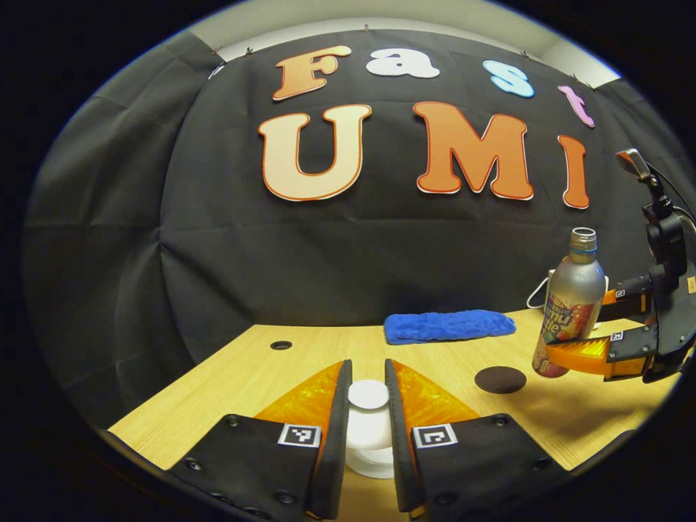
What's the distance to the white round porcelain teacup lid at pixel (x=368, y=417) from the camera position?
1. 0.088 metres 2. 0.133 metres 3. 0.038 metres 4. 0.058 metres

1

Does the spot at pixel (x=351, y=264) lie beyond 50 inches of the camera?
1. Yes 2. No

2

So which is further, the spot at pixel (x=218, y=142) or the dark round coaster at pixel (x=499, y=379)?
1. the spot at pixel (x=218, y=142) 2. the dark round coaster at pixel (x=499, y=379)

1

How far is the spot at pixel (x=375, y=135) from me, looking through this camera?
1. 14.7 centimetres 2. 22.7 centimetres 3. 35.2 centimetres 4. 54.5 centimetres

4

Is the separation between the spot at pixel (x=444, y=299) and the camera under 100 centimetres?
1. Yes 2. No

1

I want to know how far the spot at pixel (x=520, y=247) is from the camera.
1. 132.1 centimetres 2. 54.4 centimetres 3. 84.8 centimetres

2

